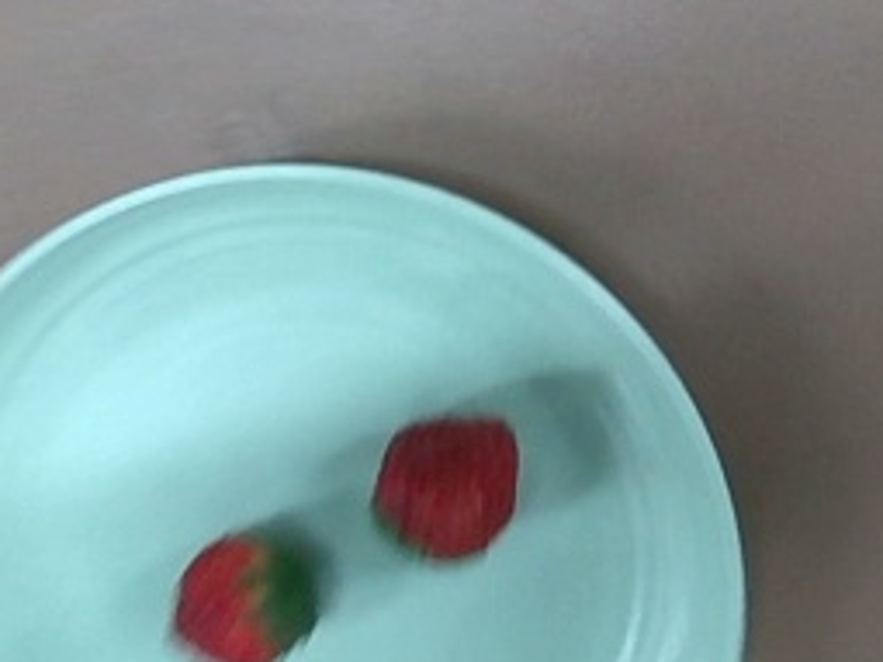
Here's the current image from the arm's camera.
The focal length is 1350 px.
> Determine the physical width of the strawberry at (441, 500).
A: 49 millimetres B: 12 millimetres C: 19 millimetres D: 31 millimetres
D
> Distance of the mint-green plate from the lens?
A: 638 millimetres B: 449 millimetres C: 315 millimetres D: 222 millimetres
C
